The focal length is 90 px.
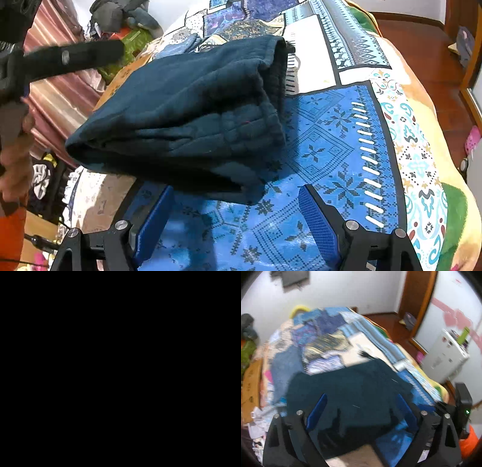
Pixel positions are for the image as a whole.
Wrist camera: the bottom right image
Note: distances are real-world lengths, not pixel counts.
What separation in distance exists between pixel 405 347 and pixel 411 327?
1.977 feet

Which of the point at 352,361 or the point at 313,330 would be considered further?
the point at 313,330

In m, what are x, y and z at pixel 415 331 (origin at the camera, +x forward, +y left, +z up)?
(1.150, -0.812, 0.565)

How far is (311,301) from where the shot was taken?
98.4cm

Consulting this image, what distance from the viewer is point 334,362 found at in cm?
37.2

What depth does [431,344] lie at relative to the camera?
1.010m

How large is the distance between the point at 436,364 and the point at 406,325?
3.902 ft

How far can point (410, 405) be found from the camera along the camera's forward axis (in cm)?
7.4

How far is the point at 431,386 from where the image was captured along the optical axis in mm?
264

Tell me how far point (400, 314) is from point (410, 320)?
529mm

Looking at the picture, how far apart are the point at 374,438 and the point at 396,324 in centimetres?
199.2

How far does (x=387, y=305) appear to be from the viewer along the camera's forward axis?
175.0cm

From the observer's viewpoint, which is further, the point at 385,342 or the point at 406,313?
the point at 406,313

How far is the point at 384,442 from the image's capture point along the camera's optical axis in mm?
158

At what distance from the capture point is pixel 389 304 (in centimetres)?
174.4

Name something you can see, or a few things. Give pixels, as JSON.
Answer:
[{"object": "cardboard box", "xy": [251, 388]}, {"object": "pants", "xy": [346, 388]}]

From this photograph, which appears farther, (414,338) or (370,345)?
(414,338)

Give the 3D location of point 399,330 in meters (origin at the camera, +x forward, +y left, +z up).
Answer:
(1.568, -0.721, 0.737)
